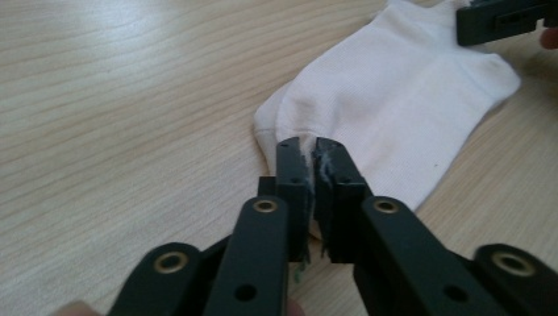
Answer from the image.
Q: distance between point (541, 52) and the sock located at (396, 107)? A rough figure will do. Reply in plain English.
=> Roughly 8in.
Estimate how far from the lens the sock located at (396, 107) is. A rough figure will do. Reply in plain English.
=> Estimated at 5in.
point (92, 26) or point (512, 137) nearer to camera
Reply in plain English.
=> Point (92, 26), it seems.
